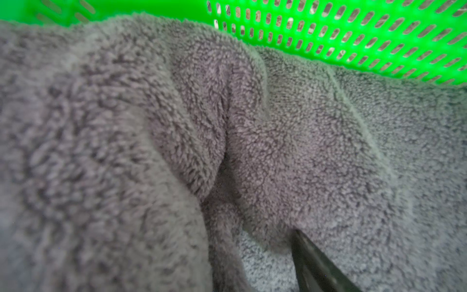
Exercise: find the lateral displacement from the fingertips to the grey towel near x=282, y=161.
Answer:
Right by 1.2 inches
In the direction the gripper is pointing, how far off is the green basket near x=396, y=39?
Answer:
1.6 inches
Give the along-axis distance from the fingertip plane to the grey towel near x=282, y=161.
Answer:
0.5 inches
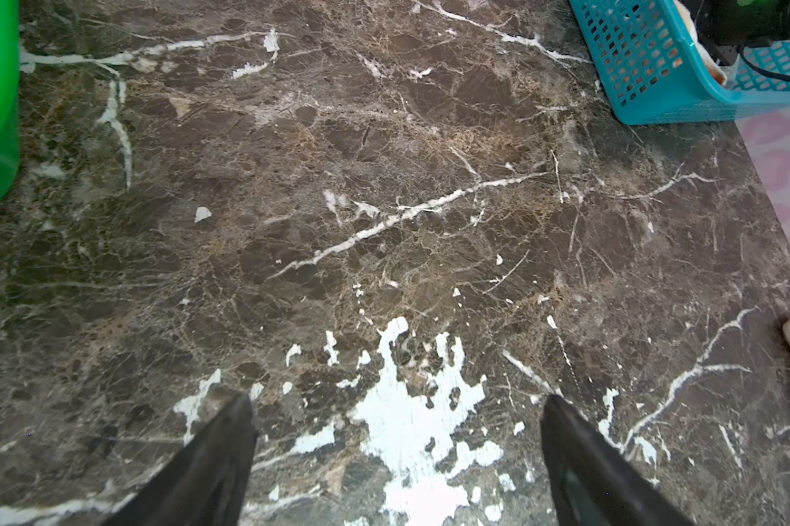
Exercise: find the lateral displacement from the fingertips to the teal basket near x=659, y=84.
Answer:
Right by 10.9 inches
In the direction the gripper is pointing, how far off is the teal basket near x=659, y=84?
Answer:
12.4 inches
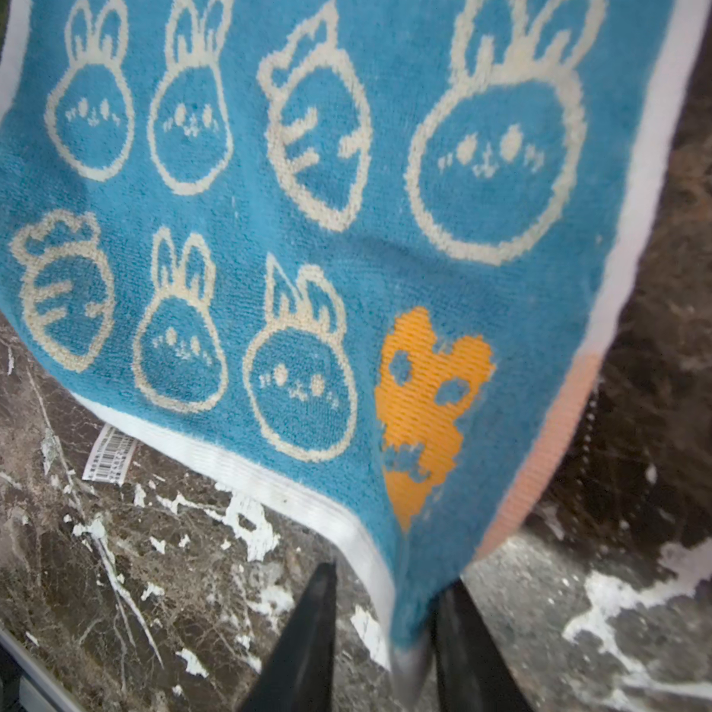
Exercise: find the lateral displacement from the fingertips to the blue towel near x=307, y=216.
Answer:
Left by 0.9 inches
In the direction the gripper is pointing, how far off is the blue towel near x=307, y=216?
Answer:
3.0 inches
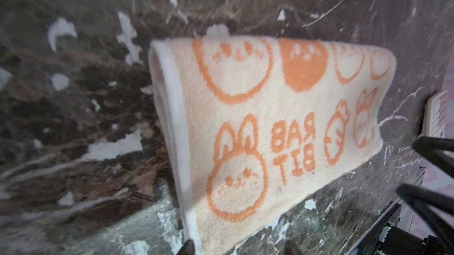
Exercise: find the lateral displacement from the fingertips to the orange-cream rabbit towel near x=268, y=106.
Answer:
Right by 0.8 inches
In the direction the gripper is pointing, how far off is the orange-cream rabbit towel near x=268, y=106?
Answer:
2.4 inches
